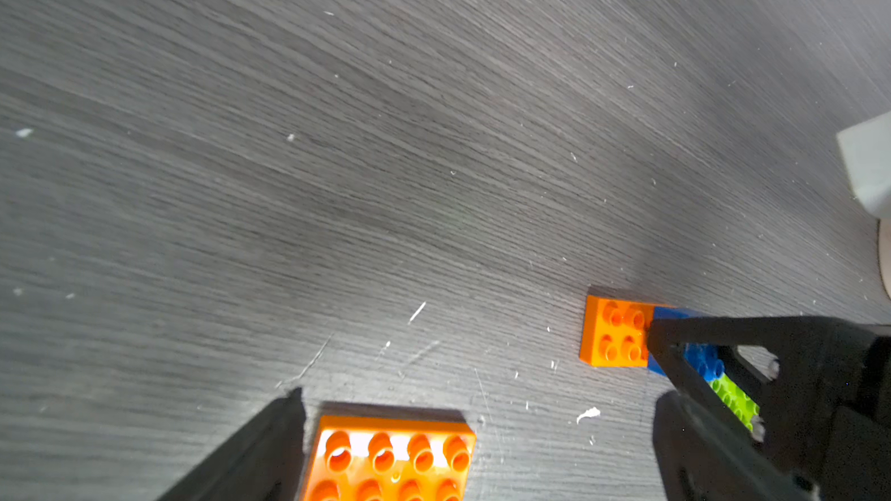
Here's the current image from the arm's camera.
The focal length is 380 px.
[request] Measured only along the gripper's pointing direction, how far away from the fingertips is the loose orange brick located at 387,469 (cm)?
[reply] 2.2 cm
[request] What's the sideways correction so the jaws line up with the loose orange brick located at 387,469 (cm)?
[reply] 3.1 cm left
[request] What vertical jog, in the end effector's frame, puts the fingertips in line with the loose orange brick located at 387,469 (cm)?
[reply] 5.7 cm down
